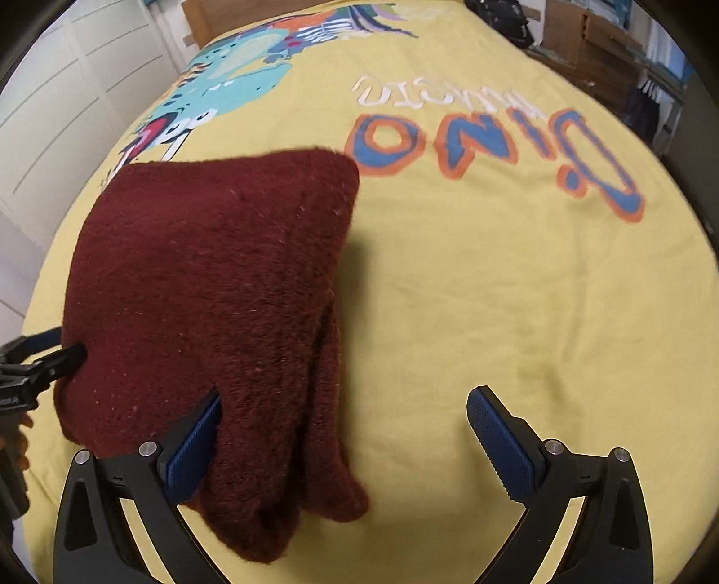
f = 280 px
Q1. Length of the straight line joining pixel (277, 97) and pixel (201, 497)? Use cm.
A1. 48.7cm

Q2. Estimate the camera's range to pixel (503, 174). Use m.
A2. 0.196m

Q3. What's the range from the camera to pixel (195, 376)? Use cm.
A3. 10.4cm

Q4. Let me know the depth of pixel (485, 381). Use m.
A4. 0.140m

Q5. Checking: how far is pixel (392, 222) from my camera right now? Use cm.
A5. 19.1cm

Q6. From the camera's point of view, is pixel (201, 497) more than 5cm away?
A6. Yes

